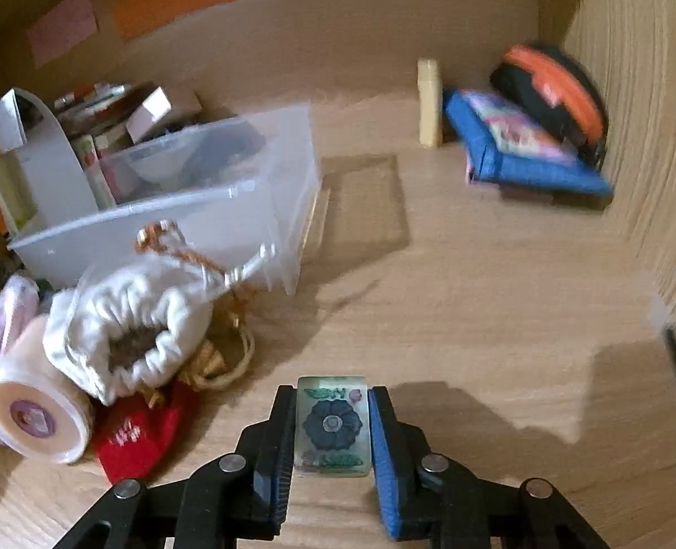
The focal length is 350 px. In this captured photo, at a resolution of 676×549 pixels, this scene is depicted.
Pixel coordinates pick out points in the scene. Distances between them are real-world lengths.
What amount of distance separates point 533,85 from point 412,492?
0.310 metres

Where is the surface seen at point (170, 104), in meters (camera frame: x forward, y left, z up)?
(0.329, 0.187, 0.200)

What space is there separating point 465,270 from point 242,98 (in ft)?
1.145

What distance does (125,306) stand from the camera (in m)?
0.131

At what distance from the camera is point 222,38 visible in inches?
13.24

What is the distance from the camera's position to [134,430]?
131 mm

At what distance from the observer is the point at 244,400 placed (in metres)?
0.159

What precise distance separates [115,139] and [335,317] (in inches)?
14.00

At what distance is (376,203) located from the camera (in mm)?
286

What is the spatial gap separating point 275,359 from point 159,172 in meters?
0.271

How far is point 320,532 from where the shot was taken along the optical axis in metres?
0.108

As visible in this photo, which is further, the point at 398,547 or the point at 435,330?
the point at 435,330

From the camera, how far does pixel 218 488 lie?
0.199ft

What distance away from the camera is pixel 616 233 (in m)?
0.228

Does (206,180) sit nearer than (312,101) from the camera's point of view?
Yes

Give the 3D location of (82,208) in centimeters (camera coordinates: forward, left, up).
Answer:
(35.5, 32.8, 9.6)

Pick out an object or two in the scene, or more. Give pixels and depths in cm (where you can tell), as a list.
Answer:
- small greenish mahjong tile (332, 425): 10.1 cm
- clear plastic bin (200, 210)
- desk (475, 333): 17.4 cm

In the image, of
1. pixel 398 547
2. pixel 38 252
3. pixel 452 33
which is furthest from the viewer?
pixel 452 33
